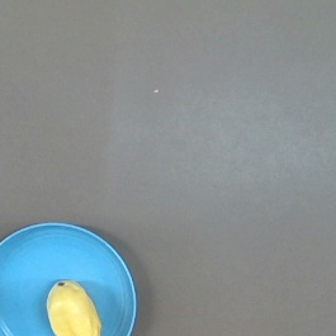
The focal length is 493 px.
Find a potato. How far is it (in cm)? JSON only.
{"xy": [74, 317], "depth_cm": 56.5}
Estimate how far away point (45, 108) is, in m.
0.594
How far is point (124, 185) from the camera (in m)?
0.601
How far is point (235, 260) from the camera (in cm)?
60.7
